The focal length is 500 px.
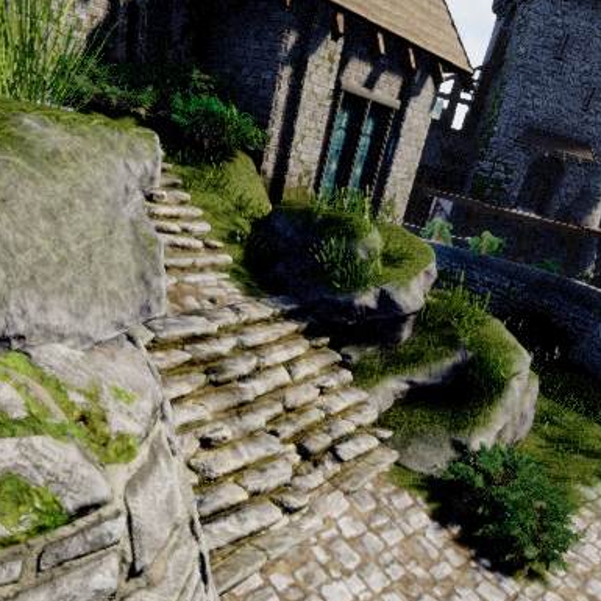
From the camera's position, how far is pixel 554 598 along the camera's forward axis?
238 inches

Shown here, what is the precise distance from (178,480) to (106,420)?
0.67 metres

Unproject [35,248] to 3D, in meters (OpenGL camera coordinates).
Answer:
(-0.92, 0.17, -1.81)

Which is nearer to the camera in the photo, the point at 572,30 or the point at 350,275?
the point at 350,275

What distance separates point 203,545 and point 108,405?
119 cm

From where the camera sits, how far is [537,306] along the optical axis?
18.9 m

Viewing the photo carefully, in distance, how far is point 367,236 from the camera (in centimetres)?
901

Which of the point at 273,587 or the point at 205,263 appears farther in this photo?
the point at 205,263

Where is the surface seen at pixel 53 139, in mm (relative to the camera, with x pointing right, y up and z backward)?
(-932, 592, -2022)

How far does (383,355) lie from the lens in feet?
28.8

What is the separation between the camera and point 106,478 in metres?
1.80

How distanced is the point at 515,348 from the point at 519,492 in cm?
311

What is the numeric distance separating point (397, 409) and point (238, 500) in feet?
12.2

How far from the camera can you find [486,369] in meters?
8.86

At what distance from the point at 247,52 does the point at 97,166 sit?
11565mm

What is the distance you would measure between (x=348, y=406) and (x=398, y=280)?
2.39 m

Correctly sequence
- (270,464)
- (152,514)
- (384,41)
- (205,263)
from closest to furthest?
(152,514)
(270,464)
(205,263)
(384,41)

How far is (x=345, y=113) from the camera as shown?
13600 mm

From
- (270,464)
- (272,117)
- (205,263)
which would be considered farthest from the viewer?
(272,117)

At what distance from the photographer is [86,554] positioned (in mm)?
1704

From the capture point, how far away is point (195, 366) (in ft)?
21.4

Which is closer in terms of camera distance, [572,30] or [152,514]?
[152,514]

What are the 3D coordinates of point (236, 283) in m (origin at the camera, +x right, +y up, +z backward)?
(-1.10, 0.24, -8.79)
